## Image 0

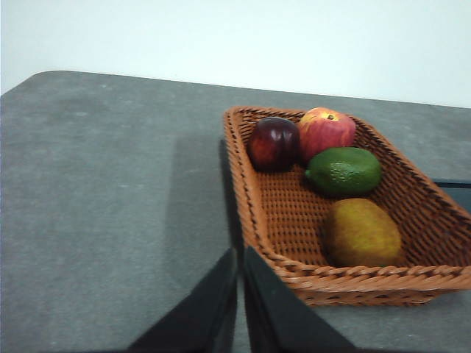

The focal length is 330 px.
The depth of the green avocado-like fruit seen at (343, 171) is 13.6 inches.
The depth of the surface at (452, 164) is 20.4 inches.
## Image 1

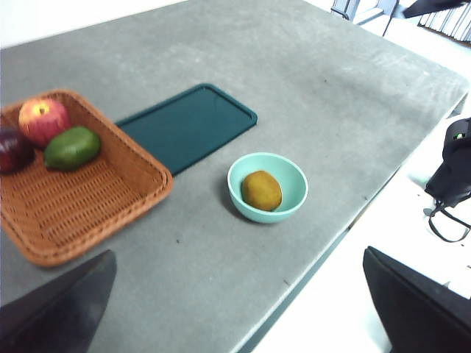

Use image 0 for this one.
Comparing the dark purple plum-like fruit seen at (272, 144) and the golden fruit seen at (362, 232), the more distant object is the dark purple plum-like fruit.
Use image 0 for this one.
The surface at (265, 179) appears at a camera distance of 15.4 inches.
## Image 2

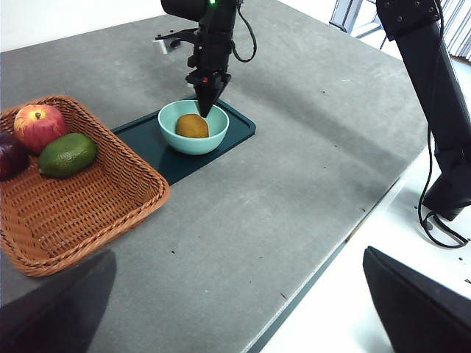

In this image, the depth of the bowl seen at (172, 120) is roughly 23.6 inches.
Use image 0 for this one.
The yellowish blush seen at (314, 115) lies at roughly 15.7 inches from the camera.
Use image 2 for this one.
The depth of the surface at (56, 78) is 27.2 inches.
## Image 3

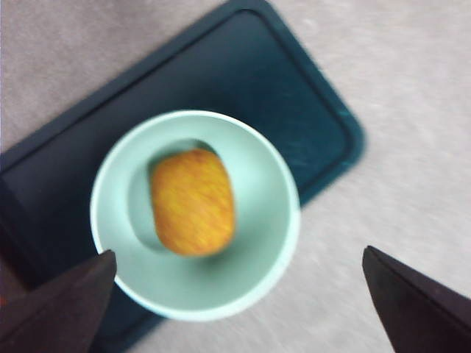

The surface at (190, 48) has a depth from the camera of 10.4 inches.
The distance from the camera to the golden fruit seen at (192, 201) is 8.2 inches.
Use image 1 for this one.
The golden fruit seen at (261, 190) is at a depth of 19.6 inches.
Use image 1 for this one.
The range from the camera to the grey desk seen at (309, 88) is 30.6 inches.
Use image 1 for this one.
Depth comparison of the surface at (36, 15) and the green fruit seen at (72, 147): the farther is the surface at (36, 15).
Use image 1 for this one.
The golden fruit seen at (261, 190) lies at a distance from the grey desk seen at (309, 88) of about 15.0 inches.
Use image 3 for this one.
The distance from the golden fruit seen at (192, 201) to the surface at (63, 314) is 4.7 inches.
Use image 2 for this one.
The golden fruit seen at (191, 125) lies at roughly 22.5 inches from the camera.
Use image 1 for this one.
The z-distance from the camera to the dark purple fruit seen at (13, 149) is 18.5 inches.
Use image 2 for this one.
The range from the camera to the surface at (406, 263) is 19.7 inches.
